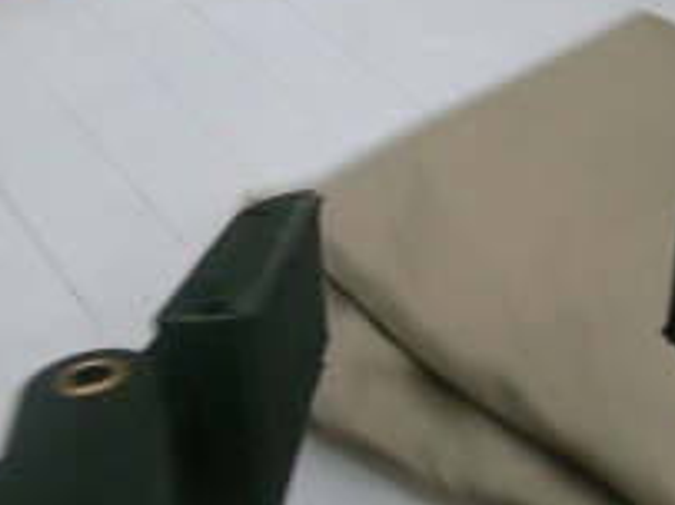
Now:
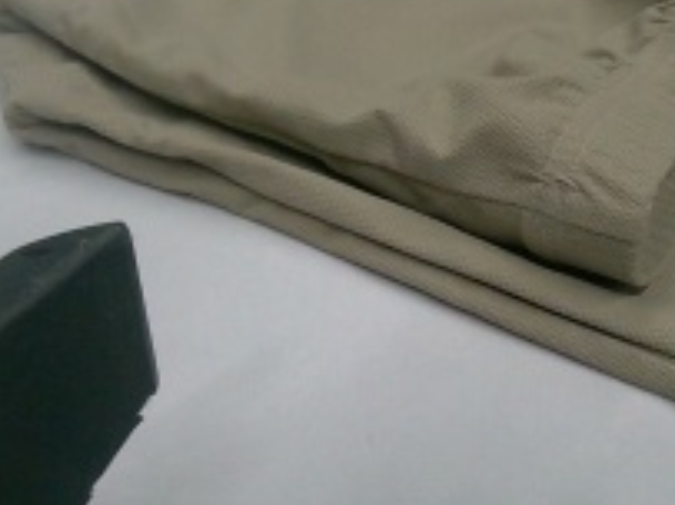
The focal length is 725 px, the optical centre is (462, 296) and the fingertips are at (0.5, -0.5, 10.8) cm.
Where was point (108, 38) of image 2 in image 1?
[390, 290]
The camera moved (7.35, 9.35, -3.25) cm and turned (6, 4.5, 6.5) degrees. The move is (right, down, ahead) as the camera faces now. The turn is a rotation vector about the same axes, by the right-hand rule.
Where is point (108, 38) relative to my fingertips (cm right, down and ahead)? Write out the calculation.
Same point in image 1: (390, 290)
Lens distortion: small
Without the rotation = (390, 290) rotated by (-6, -4.5, -6.5) degrees = (336, 378)
Disparity in y = 378 - 38 = 340 px
Pixels from centre = 378 - 296 = 82 px
Depth = (focal length · move down - pixels from centre · move ahead) / disparity = (725 · 9.35 - 82 · (-3.25)) / 340 = (6778.75 - (-266.5)) / 340 = 7045.25 / 340 = 20.7 cm
Right of the camera ≈ -10.2 cm
Down from the camera ≈ -7.5 cm
Offset = (right, down, depth) - fingertips = (-10.2, -7.5, 20.7) - (0.5, -0.5, 10.8) = (-10.7, -7.0, 9.9) cm
Between the fingers? no
